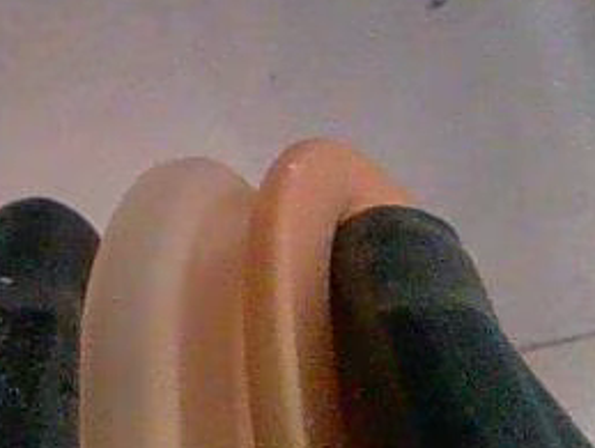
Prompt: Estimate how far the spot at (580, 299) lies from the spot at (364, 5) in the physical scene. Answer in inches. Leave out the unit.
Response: 9.8

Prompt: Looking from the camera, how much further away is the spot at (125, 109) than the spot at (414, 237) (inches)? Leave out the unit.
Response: 22.5

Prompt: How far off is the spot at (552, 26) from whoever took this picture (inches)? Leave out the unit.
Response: 26.6

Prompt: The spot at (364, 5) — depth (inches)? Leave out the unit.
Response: 26.4

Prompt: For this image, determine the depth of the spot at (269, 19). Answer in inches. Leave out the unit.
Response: 26.3

